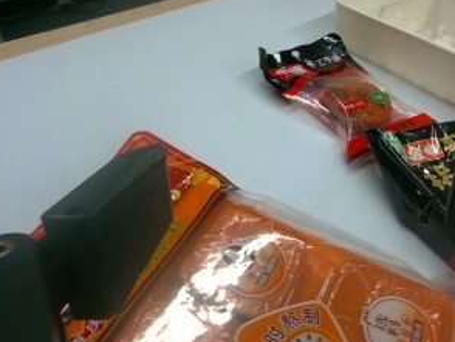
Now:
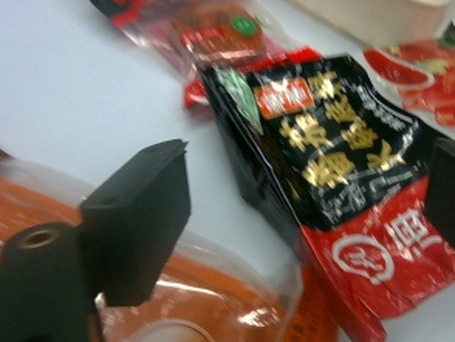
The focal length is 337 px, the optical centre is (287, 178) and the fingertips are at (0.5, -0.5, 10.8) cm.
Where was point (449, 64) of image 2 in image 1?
out of view
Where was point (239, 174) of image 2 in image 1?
[399, 205]
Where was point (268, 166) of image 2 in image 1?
[434, 198]
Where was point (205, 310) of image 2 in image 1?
[411, 292]
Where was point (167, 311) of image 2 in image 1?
[388, 291]
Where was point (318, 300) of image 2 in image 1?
out of view
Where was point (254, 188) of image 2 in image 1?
[417, 215]
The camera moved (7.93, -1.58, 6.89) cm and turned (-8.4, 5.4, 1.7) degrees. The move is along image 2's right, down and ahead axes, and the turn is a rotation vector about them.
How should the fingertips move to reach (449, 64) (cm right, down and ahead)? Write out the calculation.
Match in image 1: out of view, so can't triangulate
Depth: about 20.4 cm
Right of the camera = (x - centre x) * depth / focal length = (449 - 287) * 20.4 / 337 = 9.8 cm
Down from the camera = (y - centre y) * depth / focal length = (64 - 178) * 20.4 / 337 = -6.9 cm
From the fingertips = (right, down, depth) - fingertips = (9.8, -6.9, 20.4) - (0.5, -0.5, 10.8) = (9.3, -6.4, 9.6) cm
Is that point where the fingertips would close? no
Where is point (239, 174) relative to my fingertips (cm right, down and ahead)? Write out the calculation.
Match in image 1: (399, 205)
Lens distortion: small
With the camera's turn undone = (399, 205) rotated by (8.4, -5.4, -1.7) degrees = (365, 153)
Disparity in x = 365 - 239 = 126 px
Pixels from centre = 365 - 287 = 78 px
Depth = (focal length * move right - pixels from centre * move ahead) / disparity = (337 * 7.93 - 78 * 6.89) / 126 = (2672.41 - 537.42) / 126 = 2134.99 / 126 = 16.9 cm
Right of the camera = (x - centre x) * depth / focal length = (239 - 287) * 16.9 / 337 = -2.4 cm
Down from the camera = (y - centre y) * depth / focal length = (174 - 178) * 16.9 / 337 = -0.2 cm
From the fingertips = (right, down, depth) - fingertips = (-2.4, -0.2, 16.9) - (0.5, -0.5, 10.8) = (-2.9, 0.3, 6.1) cm
Is that point where the fingertips would close? no
